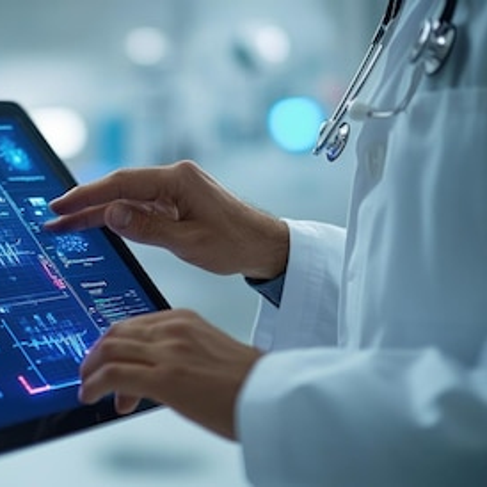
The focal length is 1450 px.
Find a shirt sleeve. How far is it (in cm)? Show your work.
Position in the image: (304, 290)
Edges: (281, 349), (327, 224)
Size in pixels = sqrt((327 - 281)^2 + (349 - 224)^2) = 133 px
Physical size ≈ 10.5 cm
Depth = focal length * physical size / size in pixels = 1450 * 10.5 / 133 = 114.5 cm
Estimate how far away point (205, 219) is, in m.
1.126
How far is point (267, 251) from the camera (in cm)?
115.5
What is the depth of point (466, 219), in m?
0.866
